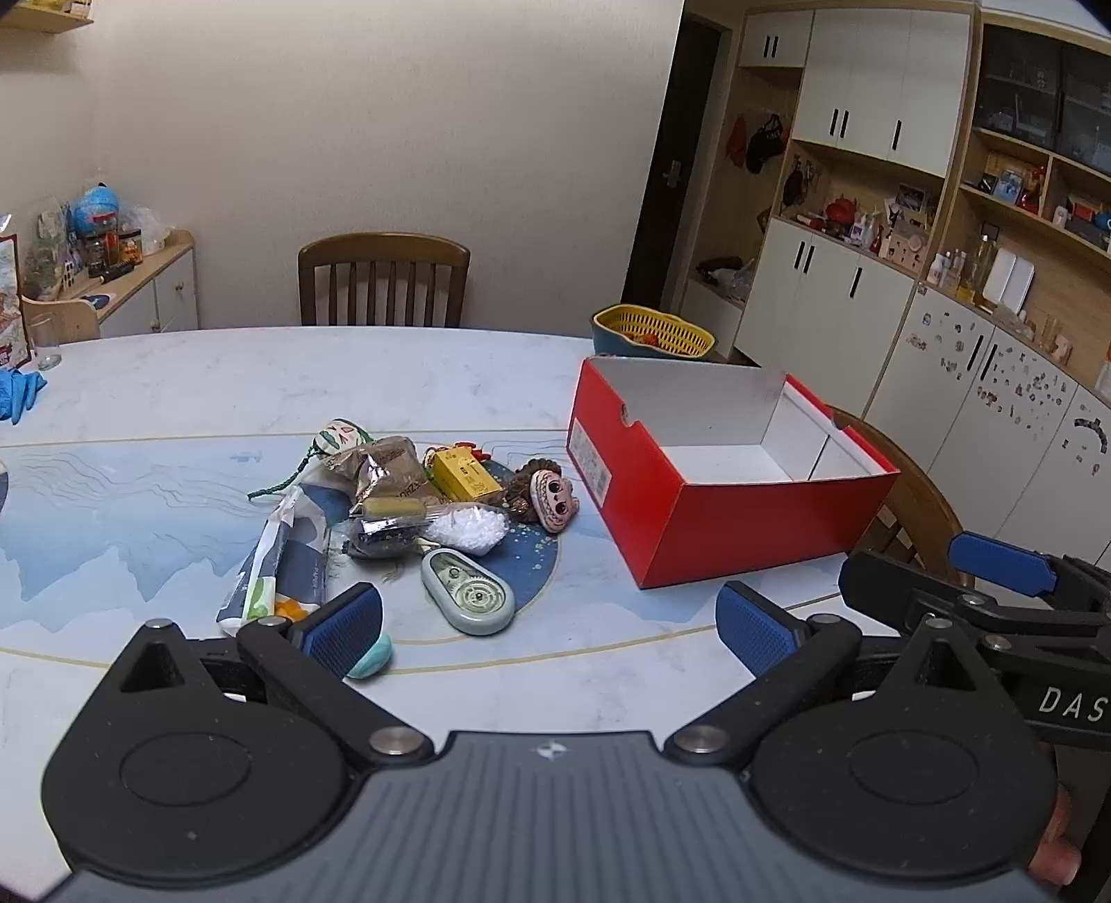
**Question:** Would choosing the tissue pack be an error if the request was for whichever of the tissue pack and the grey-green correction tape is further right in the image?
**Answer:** yes

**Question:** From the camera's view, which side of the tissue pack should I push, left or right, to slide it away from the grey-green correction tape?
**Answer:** right

